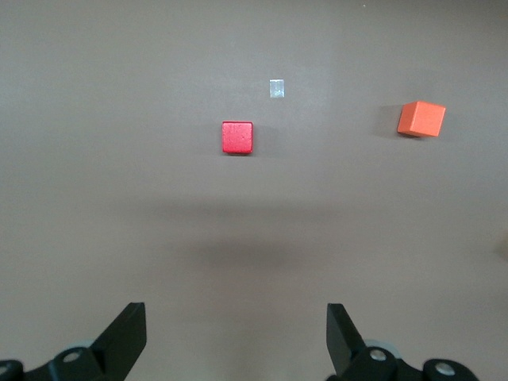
**Question:** 0.04 m of clearance, enough for the orange block @ column 422, row 117?
**Answer:** Nope.

**Question:** how wide the red block @ column 236, row 132 is?
**Answer:** About 0.047 m.

**Question:** How much distance lies between the red block @ column 236, row 132 and the orange block @ column 422, row 117, point to point?
**Answer:** About 0.297 m.

